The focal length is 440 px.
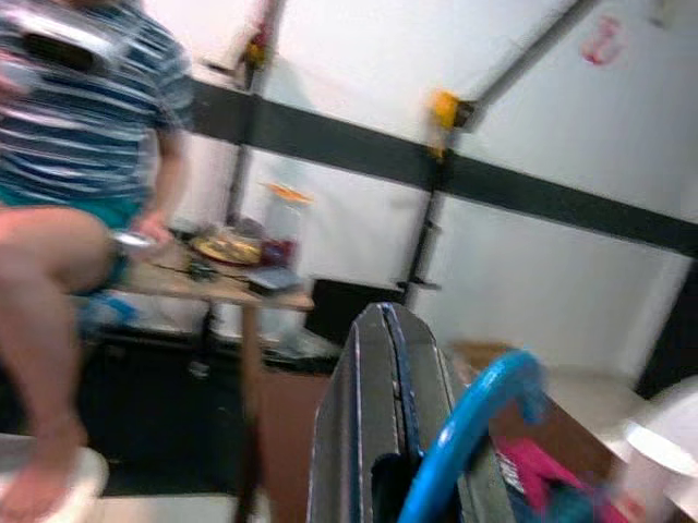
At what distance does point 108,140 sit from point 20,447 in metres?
0.663

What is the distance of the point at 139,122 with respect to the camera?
973 mm

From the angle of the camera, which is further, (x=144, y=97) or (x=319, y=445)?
(x=144, y=97)

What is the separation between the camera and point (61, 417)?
0.850 metres

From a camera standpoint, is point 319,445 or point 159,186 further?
point 159,186

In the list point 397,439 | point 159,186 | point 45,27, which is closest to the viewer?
point 397,439

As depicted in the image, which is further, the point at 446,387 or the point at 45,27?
the point at 45,27

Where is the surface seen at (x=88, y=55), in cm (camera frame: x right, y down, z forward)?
(-51.5, -39.2, 84.1)

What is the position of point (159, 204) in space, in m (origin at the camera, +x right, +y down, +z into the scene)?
(-0.496, -0.134, 1.116)

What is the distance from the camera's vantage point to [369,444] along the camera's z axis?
0.066 meters

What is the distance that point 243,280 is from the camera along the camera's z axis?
1242 millimetres

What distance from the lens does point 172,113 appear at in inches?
41.42

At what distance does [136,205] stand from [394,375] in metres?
1.129

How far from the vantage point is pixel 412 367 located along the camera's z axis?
0.256 feet

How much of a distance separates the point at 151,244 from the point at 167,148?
25.5cm

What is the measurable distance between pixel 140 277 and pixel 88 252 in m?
0.259

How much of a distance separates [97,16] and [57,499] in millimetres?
963

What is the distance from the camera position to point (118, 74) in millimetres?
902

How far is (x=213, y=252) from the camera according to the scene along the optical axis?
4.383ft

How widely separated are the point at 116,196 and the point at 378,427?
109.1cm

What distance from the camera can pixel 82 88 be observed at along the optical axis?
0.878 meters

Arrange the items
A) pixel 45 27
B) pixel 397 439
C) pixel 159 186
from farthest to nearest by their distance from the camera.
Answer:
pixel 159 186 > pixel 45 27 > pixel 397 439

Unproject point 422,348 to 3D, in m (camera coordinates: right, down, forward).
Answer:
(0.013, 0.017, 0.083)
